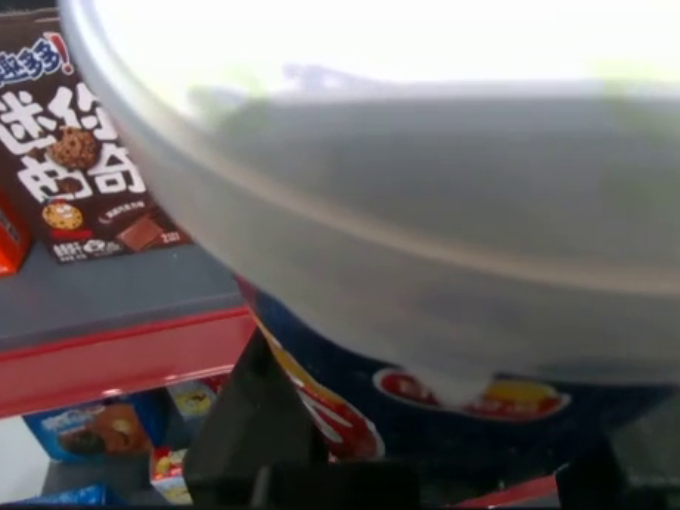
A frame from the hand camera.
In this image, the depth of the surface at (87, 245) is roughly 13.0 in.
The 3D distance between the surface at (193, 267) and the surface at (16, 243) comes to 4.4 in.
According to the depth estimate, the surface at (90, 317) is 12.0 in from the camera.
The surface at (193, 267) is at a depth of 12.9 in.
